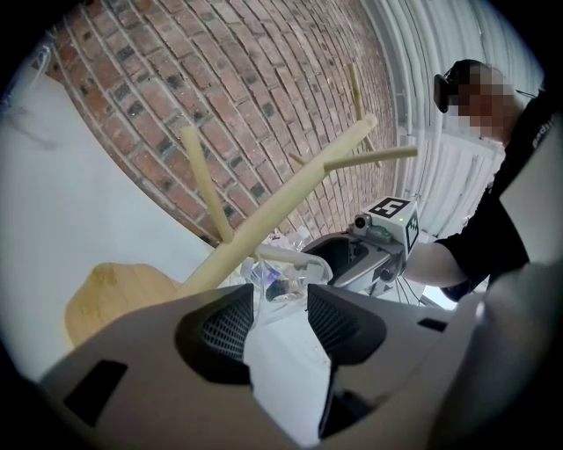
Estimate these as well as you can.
**Of pixel column 291, row 163 and pixel column 188, row 252, which sits deeper in the scene?**
pixel column 291, row 163

**Pixel column 218, row 216 and pixel column 347, row 105: how much farther off is the second one in inches?**
15.8

**What distance separates pixel column 205, row 239 from the camera in inches?**
15.1

**Figure out the depth difference between pixel column 296, row 219 and the closer pixel column 225, row 155
I need it in inches.**
10.5

**In three-dimensional space, how far apart are pixel column 225, row 155 and pixel column 188, row 252 in inches?**
10.4

